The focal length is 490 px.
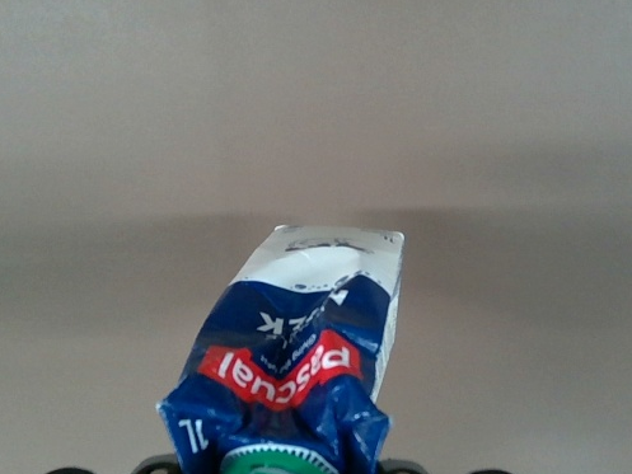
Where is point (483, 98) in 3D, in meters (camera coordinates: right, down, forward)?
(0.135, -0.111, 0.398)

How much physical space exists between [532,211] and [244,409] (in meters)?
0.370

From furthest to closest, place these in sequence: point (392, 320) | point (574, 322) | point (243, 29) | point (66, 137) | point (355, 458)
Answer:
1. point (574, 322)
2. point (66, 137)
3. point (243, 29)
4. point (392, 320)
5. point (355, 458)

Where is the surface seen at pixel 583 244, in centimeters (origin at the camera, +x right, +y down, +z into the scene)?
(23.7, 0.7, 43.2)

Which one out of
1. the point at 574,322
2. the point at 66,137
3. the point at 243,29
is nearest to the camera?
the point at 243,29

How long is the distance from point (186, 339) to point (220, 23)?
0.950 feet

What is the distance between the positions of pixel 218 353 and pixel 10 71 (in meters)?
0.391

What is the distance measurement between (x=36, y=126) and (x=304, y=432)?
0.409 metres

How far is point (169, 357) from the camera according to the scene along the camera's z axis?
49.1cm

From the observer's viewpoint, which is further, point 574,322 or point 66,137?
point 574,322

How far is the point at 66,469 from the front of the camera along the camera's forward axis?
0.112 m

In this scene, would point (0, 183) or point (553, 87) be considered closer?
point (553, 87)

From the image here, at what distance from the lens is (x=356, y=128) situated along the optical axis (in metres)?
0.410

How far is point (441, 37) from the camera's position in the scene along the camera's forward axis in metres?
0.385

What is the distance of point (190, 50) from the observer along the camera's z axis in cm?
39.7

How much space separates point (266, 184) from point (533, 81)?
0.761ft

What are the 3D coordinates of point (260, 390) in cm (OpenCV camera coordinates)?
(-1.5, 4.2, 13.1)

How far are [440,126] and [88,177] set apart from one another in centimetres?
30.6

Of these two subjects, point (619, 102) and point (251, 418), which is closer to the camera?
point (251, 418)

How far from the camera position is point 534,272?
0.443 m

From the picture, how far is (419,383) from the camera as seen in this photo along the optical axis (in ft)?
1.597

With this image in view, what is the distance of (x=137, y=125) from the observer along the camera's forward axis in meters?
0.418

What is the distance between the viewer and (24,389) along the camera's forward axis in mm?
512
